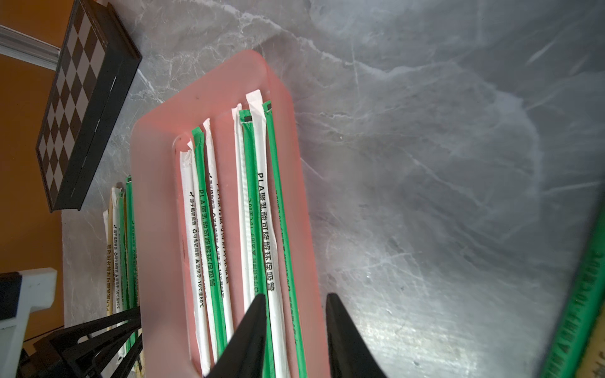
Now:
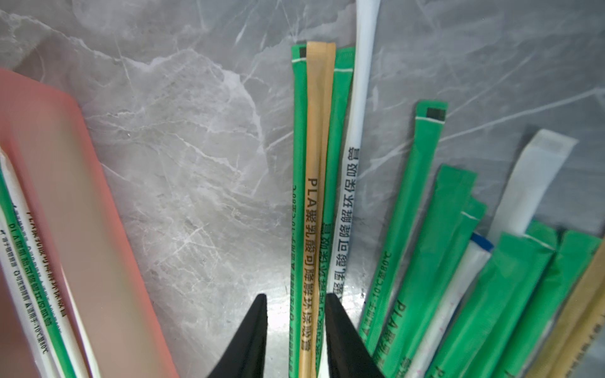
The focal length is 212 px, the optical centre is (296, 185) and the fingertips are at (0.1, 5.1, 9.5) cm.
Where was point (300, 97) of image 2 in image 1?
out of view
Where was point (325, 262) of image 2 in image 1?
out of view
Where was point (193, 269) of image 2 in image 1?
[384, 291]
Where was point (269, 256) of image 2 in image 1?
[508, 317]
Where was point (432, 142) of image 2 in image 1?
out of view
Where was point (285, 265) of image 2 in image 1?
[532, 336]
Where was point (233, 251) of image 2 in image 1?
[448, 292]
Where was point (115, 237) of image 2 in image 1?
[300, 231]
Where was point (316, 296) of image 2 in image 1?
out of view
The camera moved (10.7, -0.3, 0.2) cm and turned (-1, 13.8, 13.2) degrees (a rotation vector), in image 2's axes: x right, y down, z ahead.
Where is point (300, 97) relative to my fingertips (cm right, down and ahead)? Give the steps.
Same point in image 1: out of view, so can't triangulate
Depth ≈ 11.4 cm
Right of the camera ≈ 0.2 cm
Down from the camera ≈ -4.4 cm
Offset = (right, down, depth) − fingertips = (0.2, -4.4, 11.4) − (0.1, 5.1, 9.5) = (0.1, -9.5, 1.9) cm
Is that point where the fingertips would close? no
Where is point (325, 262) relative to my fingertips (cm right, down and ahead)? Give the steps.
Same point in image 1: out of view, so can't triangulate
Depth ≈ 11.9 cm
Right of the camera ≈ 1.6 cm
Down from the camera ≈ 4.0 cm
Offset = (right, down, depth) − fingertips = (1.6, 4.0, 11.9) − (0.1, 5.1, 9.5) = (1.5, -1.1, 2.4) cm
Is that point where the fingertips would close? no
